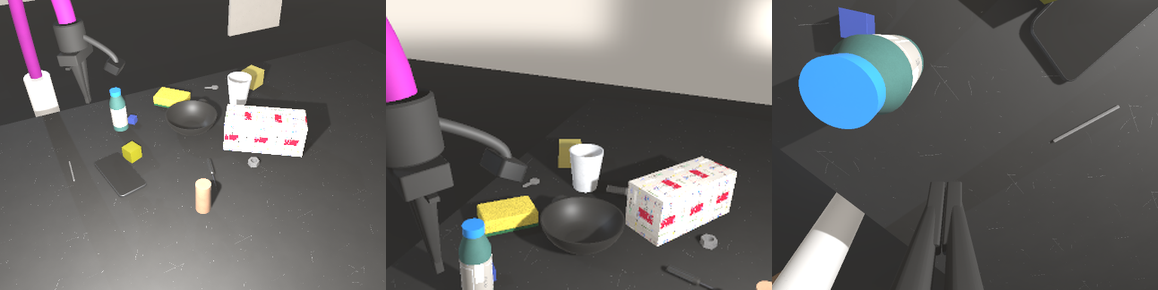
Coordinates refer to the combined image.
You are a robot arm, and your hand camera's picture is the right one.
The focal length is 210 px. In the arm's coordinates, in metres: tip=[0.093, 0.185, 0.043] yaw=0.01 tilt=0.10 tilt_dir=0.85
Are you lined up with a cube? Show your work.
Cube: at (855, 23)
Spot straight below the gripper: (945, 123)
Gap right in the picture ≈ -0.068 m
Gap up in the picture ≈ 0.095 m
Picture right, in the arm's axes = (cos(yaw), sin(yaw)) = (cos(0.01), sin(0.01)) = (1.000, 0.010)
Picture up, in the arm's axes = (-sin(yaw), cos(yaw)) = (-0.010, 1.000)
Move = gap right × picture right + gap up × picture up = -0.068 × (1.000, 0.010) + 0.095 × (-0.010, 1.000) = (-0.069, 0.094) m
New position = tip + move = (0.093, 0.185) + (-0.069, 0.094) = (0.024, 0.279) m
Length of the move = √((-0.069)² + 0.094²) = 0.117 m
Lined up (within 0.02 m)? 0.117 ≥ 0.02, so no
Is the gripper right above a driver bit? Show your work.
Driver bit: at (1086, 123)
Spot straight below the gripper: (945, 123)
Gap right in the picture ≈ 0.164 m
Gap up in the picture ≈ -0.005 m
Picture right, in the arm's axes = (cos(yaw), sin(yaw)) = (cos(0.01), sin(0.01)) = (1.000, 0.010)
Picture up, in the arm's axes = (-sin(yaw), cos(yaw)) = (-0.010, 1.000)
Move = gap right × picture right + gap up × picture up = 0.164 × (1.000, 0.010) + (-0.005) × (-0.010, 1.000) = (0.164, -0.003) m
New position = tip + move = (0.093, 0.185) + (0.164, -0.003) = (0.257, 0.182) m
Length of the move = √(0.164² + (-0.003)²) = 0.164 m
Lined up (within 0.02 m)? 0.164 ≥ 0.02, so no
